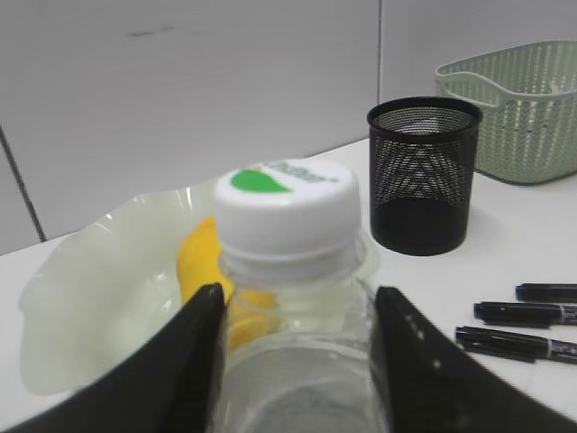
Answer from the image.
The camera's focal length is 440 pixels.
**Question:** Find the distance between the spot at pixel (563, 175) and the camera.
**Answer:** Approximately 16.4 inches

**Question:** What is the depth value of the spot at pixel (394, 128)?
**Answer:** Approximately 14.2 inches

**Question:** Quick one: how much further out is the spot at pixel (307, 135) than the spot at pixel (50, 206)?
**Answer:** Approximately 4.6 inches

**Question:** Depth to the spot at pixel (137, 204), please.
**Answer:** Approximately 13.4 inches

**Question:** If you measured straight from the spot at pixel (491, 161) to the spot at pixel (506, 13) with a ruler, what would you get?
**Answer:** Approximately 11.6 inches

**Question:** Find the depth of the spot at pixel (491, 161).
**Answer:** Approximately 16.6 inches

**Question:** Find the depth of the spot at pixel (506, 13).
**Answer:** Approximately 23.6 inches

